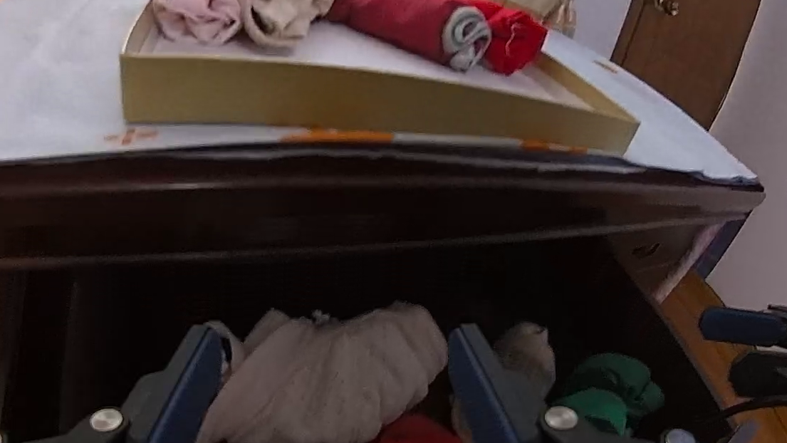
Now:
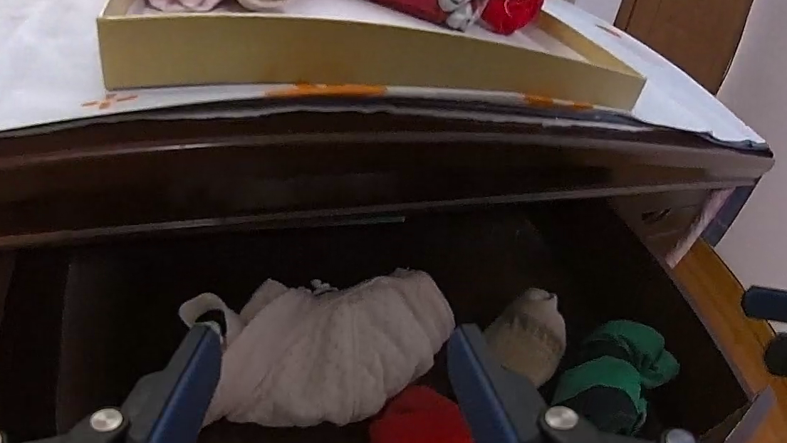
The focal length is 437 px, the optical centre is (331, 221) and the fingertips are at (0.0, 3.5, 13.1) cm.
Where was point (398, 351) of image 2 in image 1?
[394, 380]
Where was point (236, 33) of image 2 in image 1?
[254, 76]
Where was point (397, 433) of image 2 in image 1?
out of view
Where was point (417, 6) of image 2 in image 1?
[423, 47]
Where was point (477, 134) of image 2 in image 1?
[476, 179]
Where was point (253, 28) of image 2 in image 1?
[270, 72]
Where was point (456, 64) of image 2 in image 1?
[459, 112]
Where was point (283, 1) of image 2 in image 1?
[295, 39]
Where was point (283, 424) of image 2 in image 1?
out of view
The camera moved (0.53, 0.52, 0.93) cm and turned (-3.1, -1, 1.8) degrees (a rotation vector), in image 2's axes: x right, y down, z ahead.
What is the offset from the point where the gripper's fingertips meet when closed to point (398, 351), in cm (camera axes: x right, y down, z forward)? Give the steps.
In image 1: (394, 380)
Lens distortion: small
Without the rotation = (394, 380) rotated by (3.1, 1, -1.8) degrees = (405, 352)
Shift in x = 405 - 398 = 7 px, too small to triangulate
Depth ≈ 19.1 cm
Right of the camera ≈ 3.0 cm
Down from the camera ≈ 5.9 cm
Offset = (right, down, depth) - fingertips = (3.0, 5.9, 19.1) - (0.0, 3.5, 13.1) = (3.0, 2.4, 6.0) cm
Between the fingers? no
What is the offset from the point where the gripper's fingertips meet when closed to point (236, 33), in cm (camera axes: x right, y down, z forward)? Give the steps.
In image 1: (254, 76)
Lens distortion: too large to triangulate
Depth ≈ 13.7 cm
Right of the camera ≈ -3.3 cm
Down from the camera ≈ -6.5 cm
Offset = (right, down, depth) - fingertips = (-3.3, -6.5, 13.7) - (0.0, 3.5, 13.1) = (-3.3, -10.0, 0.6) cm
Between the fingers? no
